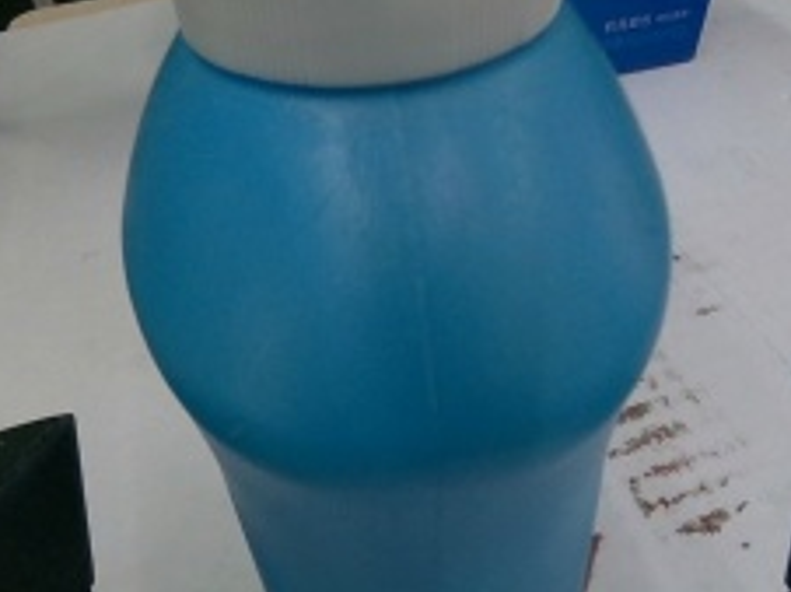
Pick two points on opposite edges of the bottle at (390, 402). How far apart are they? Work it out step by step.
True size ≈ 3.6 cm
Endpoints: (183, 402), (621, 402)
Apparent size = 621 − 183 = 438 px
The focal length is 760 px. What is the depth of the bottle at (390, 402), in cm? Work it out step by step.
Depth = focal length × true size ÷ apparent size = 760 × 3.6 ÷ 438 = 6.2 cm
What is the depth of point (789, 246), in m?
0.305
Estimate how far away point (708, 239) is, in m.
0.312
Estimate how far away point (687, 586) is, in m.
0.213
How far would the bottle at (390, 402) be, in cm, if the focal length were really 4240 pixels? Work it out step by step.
Depth = focal length × true size ÷ apparent size = 4240 × 3.6 ÷ 438 = 34.8 cm
